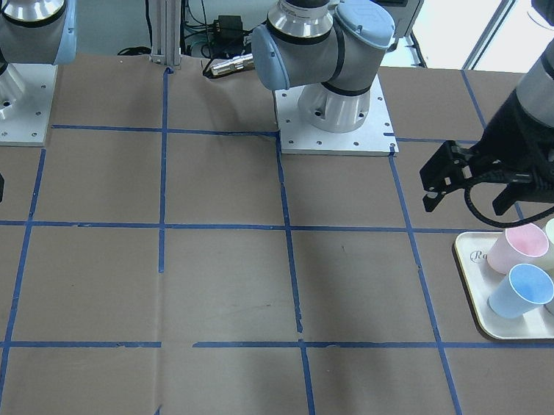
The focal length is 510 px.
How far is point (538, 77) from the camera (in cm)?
45.8
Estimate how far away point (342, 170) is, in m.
1.058
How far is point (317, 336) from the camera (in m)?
0.870
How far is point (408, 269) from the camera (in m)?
0.947
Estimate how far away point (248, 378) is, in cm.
82.8
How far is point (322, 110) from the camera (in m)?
1.073
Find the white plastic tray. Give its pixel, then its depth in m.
(473, 250), 0.972 m
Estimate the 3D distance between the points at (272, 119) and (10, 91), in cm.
55.1
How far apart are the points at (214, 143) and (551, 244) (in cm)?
65.3
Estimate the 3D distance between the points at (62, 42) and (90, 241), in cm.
36.1
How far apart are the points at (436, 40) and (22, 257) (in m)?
2.433
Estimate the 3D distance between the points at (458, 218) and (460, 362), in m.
0.304
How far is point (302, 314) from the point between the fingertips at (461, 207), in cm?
33.1
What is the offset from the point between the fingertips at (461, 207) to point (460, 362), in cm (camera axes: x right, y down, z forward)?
11.1, 23.5, 22.1
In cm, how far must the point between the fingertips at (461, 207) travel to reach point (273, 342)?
36.3
